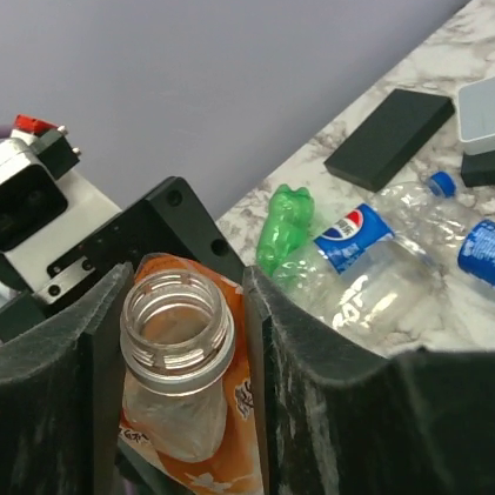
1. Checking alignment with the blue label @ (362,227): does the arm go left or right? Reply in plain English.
The blue label @ (362,227) lies to the gripper's right.
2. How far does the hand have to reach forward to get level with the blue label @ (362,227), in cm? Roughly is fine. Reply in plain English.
Along where the gripper points, the separation between its tips and the blue label @ (362,227) is 24 centimeters.
